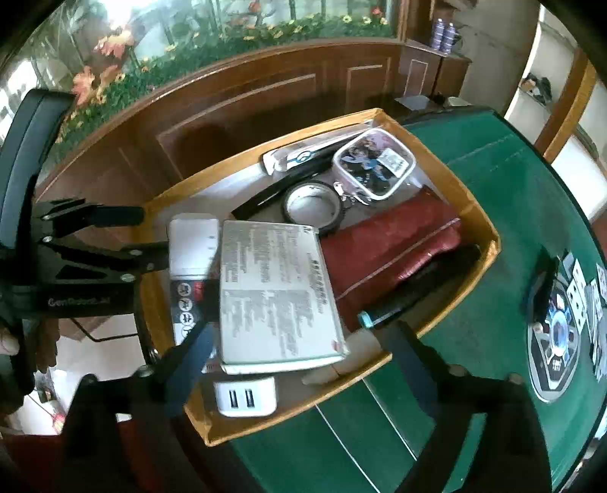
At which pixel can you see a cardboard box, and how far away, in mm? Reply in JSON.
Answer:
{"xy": [489, 243], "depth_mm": 175}

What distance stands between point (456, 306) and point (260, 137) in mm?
989

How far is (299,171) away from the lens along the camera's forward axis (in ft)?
0.761

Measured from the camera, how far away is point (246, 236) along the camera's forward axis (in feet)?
0.519

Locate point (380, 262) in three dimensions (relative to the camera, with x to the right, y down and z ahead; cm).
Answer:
(6.5, 0.4, 18.4)

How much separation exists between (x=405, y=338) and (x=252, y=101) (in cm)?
94.8

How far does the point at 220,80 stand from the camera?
0.603 meters

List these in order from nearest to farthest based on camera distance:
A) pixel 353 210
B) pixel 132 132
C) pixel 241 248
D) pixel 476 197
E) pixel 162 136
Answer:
pixel 241 248
pixel 353 210
pixel 476 197
pixel 132 132
pixel 162 136

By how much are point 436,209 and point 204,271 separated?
0.210m

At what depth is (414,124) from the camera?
0.302 metres

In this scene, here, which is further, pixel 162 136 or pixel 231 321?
pixel 162 136

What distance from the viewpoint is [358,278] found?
0.594 feet

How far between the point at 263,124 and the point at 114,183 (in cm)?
66.0

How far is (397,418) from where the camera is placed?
154 mm

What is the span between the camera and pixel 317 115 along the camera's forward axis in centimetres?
97.1

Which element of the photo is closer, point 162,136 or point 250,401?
point 250,401

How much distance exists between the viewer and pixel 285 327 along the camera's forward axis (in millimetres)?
131

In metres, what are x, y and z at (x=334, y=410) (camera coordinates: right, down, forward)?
(0.028, 0.126, 0.162)
